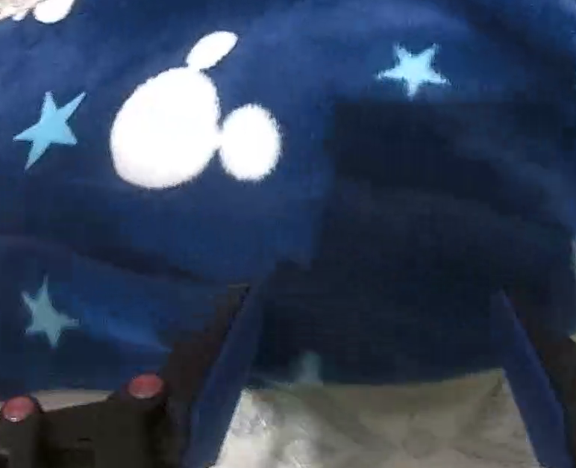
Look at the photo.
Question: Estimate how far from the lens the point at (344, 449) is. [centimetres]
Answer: approximately 13.8 cm

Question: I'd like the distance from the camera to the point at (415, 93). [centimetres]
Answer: approximately 16.0 cm

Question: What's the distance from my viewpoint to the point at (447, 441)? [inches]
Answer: approximately 5.2 in

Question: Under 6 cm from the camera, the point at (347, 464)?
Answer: no

